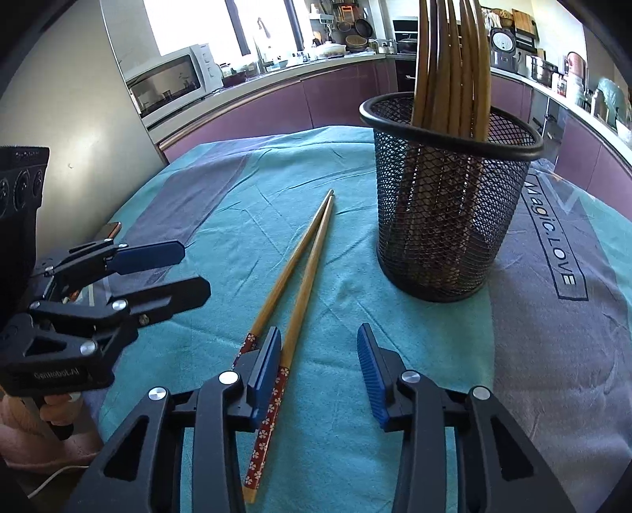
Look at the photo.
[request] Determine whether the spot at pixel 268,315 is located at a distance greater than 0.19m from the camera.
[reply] No
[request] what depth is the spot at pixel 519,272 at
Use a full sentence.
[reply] The camera sees the spot at pixel 519,272 at a depth of 0.123m.
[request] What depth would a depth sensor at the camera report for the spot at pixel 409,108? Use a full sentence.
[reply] From the viewpoint of this photo, the spot at pixel 409,108 is 0.107m away.
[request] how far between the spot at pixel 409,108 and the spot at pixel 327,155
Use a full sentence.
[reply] The distance from the spot at pixel 409,108 to the spot at pixel 327,155 is 0.147m.
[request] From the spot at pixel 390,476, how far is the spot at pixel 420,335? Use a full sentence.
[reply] Measured point to point, the spot at pixel 390,476 and the spot at pixel 420,335 are 0.074m apart.
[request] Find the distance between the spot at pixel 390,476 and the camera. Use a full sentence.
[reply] In this image, the depth of the spot at pixel 390,476 is roughly 0.077m.
